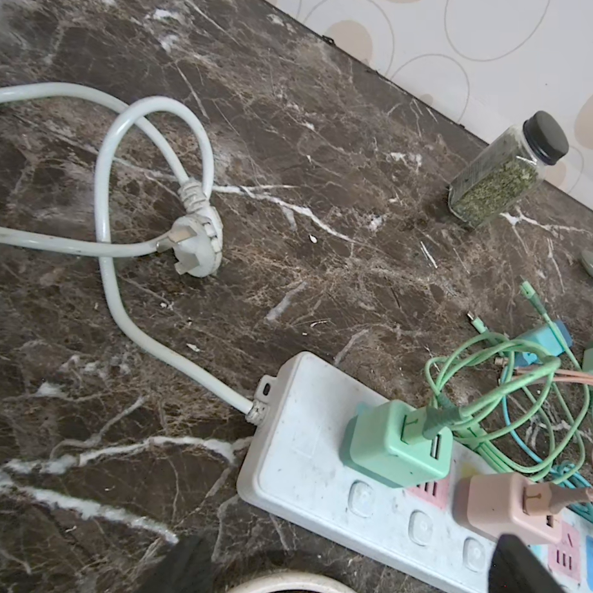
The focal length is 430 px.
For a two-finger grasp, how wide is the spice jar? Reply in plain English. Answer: In reality, the spice jar is 50 mm wide.
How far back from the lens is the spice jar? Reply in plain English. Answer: The spice jar sits 381 mm from the camera.
